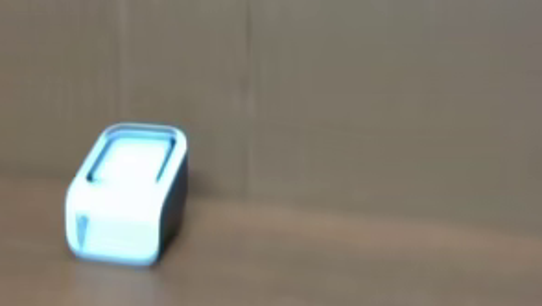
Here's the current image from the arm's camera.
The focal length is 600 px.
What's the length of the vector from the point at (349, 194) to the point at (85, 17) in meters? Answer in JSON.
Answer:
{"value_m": 0.340}
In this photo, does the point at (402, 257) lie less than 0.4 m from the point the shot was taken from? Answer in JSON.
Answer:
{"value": false}
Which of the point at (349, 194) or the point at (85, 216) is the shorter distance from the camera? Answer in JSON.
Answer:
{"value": "point at (85, 216)"}
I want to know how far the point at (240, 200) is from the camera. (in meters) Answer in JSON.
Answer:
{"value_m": 0.671}
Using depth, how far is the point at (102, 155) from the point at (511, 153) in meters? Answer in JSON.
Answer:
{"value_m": 0.394}
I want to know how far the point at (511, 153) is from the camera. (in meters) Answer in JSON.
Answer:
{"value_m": 0.589}
